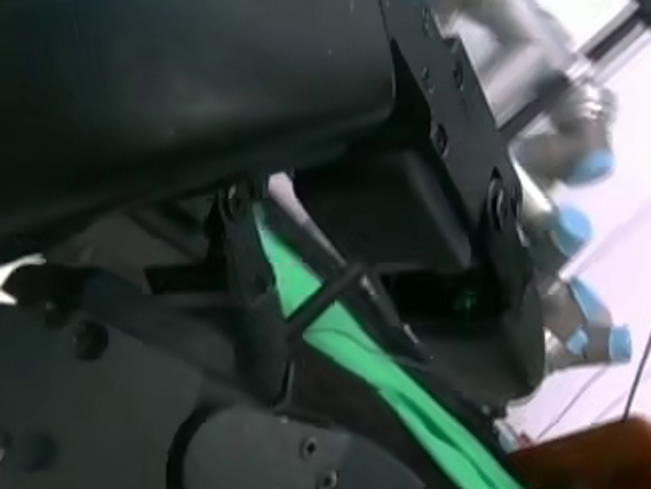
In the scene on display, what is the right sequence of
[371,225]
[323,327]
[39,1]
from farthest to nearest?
1. [323,327]
2. [371,225]
3. [39,1]

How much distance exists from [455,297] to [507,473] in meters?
1.14

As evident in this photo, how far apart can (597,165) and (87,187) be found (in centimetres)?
187.2

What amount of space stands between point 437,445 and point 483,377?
2.699 ft

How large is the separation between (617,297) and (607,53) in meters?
1.22

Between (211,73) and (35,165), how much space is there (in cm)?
1.8

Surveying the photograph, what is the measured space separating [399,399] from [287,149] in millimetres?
912

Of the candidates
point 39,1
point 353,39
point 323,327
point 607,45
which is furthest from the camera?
point 323,327

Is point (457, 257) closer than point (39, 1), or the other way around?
point (39, 1)

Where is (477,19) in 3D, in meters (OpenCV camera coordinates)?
(0.351, -0.514, 1.853)

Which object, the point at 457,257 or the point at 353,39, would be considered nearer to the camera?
the point at 353,39

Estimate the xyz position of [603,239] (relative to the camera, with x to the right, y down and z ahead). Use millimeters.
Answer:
(715, -14, 1995)

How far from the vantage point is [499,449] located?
131.5 cm

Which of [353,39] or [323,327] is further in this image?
[323,327]

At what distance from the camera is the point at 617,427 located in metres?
1.16

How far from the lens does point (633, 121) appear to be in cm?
197.6

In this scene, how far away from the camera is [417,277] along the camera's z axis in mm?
137

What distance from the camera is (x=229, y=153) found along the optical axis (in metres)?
0.08

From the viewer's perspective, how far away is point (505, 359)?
136 millimetres

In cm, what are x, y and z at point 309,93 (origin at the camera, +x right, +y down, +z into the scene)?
(-0.1, -1.5, 8.4)

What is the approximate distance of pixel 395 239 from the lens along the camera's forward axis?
0.13m

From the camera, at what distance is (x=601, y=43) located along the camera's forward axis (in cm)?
90.4

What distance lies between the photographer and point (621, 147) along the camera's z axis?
198.3 centimetres
